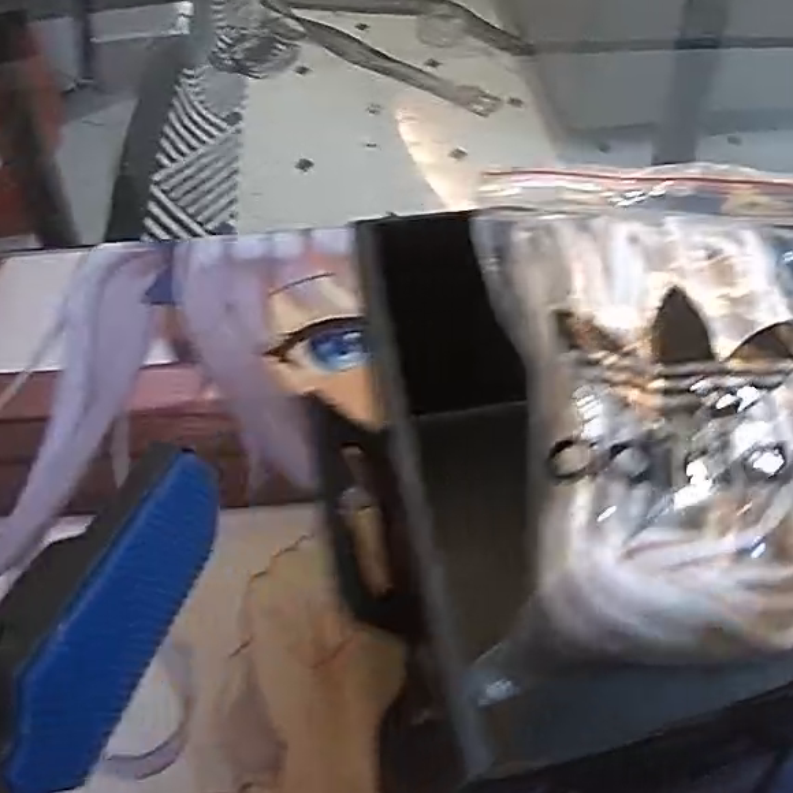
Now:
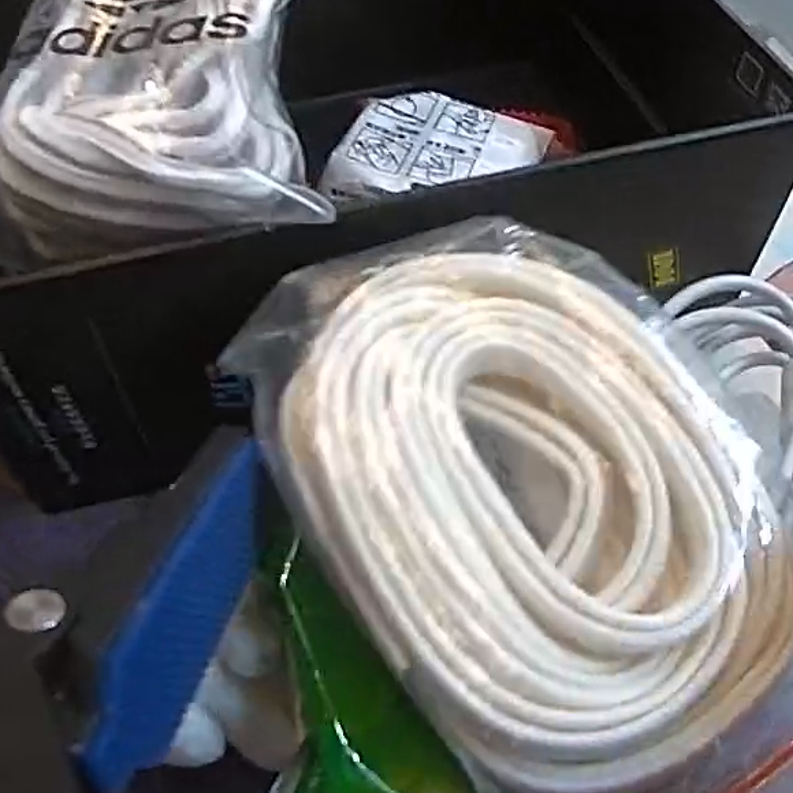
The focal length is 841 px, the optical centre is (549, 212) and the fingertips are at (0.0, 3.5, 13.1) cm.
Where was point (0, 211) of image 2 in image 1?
[545, 645]
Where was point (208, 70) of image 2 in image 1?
out of view
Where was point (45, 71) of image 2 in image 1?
[604, 500]
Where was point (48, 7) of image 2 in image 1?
[564, 388]
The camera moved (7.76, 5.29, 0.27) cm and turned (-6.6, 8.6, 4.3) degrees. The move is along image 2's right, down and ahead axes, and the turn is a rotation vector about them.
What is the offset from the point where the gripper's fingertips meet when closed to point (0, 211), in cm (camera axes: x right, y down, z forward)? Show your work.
Match in image 1: (545, 645)
Lens distortion: too large to triangulate
Estimated depth ≈ 11.5 cm
Right of the camera ≈ -8.9 cm
Down from the camera ≈ 0.0 cm
From the fingertips = (right, down, depth) − fingertips = (-8.9, 0.0, 11.5) − (0.0, 3.5, 13.1) = (-8.9, -3.5, -1.6) cm
Would the fingertips close on that exact spot? no
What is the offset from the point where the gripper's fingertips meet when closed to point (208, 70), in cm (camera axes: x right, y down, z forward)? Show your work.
Match in image 1: out of view, so can't triangulate
Estimated depth ≈ 12.7 cm
Right of the camera ≈ -5.5 cm
Down from the camera ≈ -2.3 cm
From the fingertips = (right, down, depth) − fingertips = (-5.5, -2.3, 12.7) − (0.0, 3.5, 13.1) = (-5.5, -5.8, -0.4) cm
Would the fingertips close on that exact spot? no
